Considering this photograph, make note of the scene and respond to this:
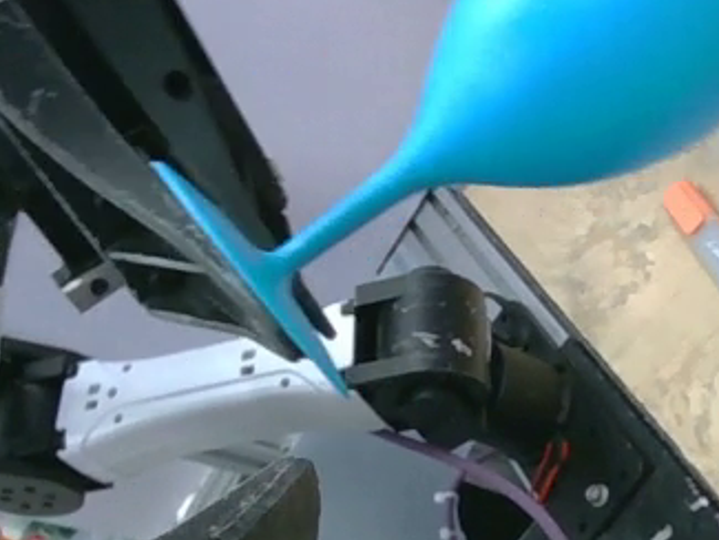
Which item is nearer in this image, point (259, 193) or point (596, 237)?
point (259, 193)

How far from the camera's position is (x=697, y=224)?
543mm

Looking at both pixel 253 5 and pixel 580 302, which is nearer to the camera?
pixel 580 302

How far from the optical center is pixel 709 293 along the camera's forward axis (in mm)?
536

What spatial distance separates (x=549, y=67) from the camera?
23.5cm

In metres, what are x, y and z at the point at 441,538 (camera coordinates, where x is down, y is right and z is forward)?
(0.183, 0.056, 0.644)

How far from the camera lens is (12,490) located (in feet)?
1.963

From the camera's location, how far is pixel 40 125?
278 millimetres

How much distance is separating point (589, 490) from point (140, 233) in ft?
1.111

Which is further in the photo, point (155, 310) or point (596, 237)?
point (596, 237)

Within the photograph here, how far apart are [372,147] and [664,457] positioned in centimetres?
39.8

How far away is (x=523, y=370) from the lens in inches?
22.59

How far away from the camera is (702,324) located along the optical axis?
53.1 cm

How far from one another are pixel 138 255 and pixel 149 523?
877 millimetres

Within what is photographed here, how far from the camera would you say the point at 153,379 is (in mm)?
578

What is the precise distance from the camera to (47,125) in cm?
27.8

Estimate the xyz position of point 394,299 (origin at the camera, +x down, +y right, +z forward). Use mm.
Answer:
(17, 21, 544)

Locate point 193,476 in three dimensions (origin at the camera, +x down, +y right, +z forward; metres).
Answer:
(0.225, -0.175, 1.069)

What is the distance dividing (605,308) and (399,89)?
0.283 meters

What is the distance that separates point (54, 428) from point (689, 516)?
0.370 metres

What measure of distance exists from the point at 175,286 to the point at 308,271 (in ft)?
1.797

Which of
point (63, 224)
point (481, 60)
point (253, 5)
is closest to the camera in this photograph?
point (481, 60)

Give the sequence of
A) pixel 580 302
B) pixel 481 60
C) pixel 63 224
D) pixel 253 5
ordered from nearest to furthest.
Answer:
pixel 481 60, pixel 63 224, pixel 580 302, pixel 253 5
